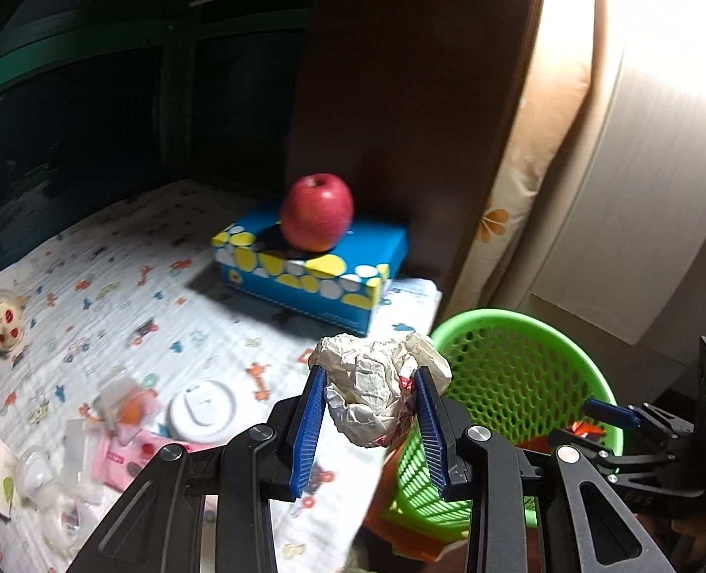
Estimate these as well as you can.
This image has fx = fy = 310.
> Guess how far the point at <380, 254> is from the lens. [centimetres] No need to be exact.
Close to 35 cm.
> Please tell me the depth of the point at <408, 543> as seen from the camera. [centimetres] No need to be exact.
Close to 38 cm.
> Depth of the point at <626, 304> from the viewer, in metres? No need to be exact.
Roughly 0.50 m.
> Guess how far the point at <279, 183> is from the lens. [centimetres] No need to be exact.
Its depth is about 65 cm.
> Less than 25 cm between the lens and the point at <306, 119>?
Nope.
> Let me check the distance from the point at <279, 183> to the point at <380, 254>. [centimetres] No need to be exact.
They're about 40 cm apart.
